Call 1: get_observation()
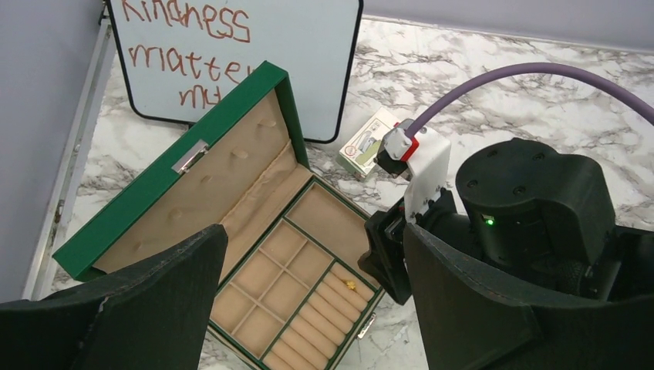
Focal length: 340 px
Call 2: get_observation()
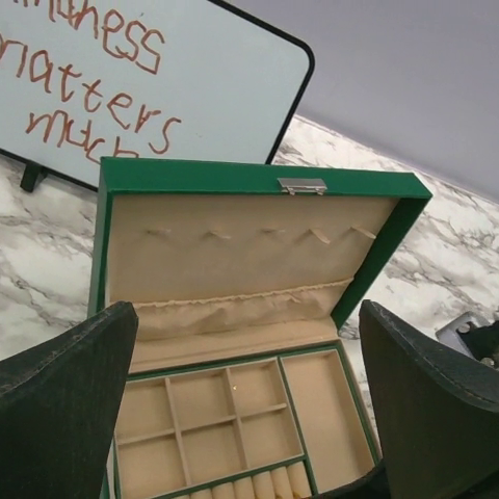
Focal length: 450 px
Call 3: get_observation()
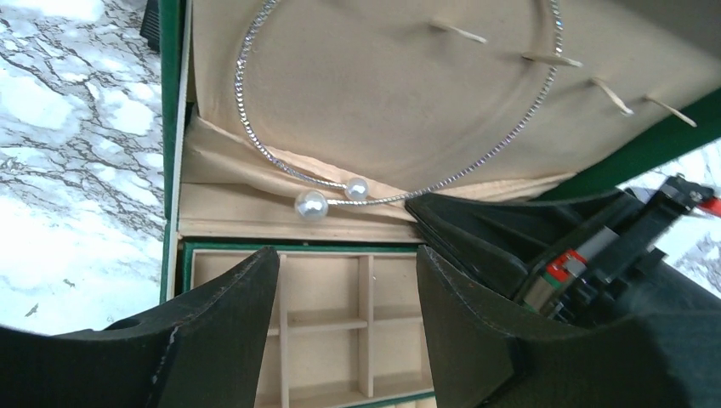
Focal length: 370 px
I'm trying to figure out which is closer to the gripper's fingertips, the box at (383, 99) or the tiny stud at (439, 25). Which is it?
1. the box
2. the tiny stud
1. the box
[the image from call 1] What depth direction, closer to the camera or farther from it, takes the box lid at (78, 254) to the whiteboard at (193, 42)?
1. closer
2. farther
2. farther
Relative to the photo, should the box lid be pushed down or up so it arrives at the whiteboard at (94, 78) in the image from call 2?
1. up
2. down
1. up
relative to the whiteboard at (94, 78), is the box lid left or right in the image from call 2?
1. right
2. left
1. right
